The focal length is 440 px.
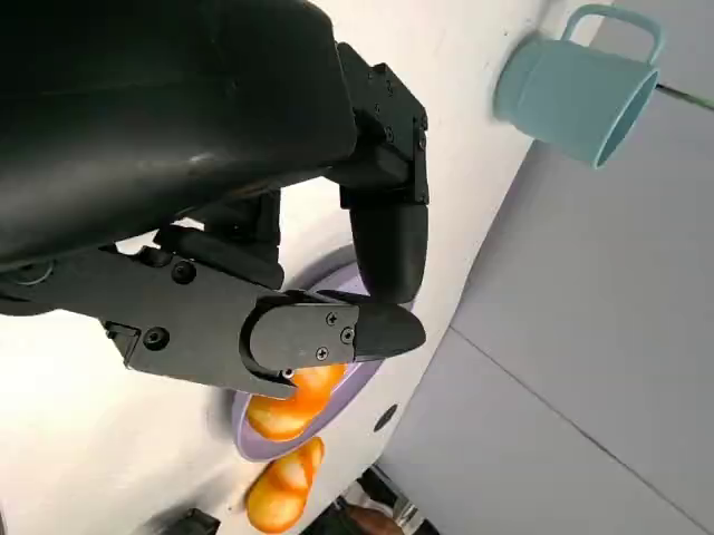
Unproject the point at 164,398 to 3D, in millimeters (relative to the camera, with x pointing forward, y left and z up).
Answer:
(257, 117, -76)

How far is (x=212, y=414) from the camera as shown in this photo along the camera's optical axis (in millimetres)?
307

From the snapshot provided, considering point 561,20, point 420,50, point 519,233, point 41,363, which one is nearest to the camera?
point 41,363

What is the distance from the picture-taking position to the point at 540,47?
327 millimetres

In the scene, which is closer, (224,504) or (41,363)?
(41,363)

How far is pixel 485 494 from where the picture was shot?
66.3 centimetres

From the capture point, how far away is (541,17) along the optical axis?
0.345 m

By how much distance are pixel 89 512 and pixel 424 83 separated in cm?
33.7

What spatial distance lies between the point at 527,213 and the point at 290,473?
1.271ft

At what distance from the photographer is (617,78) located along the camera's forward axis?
0.919ft

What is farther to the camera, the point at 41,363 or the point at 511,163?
the point at 511,163

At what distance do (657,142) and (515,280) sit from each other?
0.211 meters

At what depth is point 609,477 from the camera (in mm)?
530

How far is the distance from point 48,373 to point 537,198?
484 millimetres

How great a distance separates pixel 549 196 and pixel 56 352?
48.1cm

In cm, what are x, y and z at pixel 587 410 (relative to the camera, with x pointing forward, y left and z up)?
(52.9, -27.2, -17.2)

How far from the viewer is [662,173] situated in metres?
0.425

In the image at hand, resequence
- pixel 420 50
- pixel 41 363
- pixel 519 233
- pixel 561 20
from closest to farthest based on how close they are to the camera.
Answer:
pixel 41 363, pixel 420 50, pixel 561 20, pixel 519 233

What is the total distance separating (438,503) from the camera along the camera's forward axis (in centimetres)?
73.6

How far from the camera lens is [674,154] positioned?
1.360 feet

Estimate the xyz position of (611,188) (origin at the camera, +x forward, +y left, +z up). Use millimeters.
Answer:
(456, -260, 84)

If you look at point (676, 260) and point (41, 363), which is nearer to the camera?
point (41, 363)

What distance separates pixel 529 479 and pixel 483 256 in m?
0.321
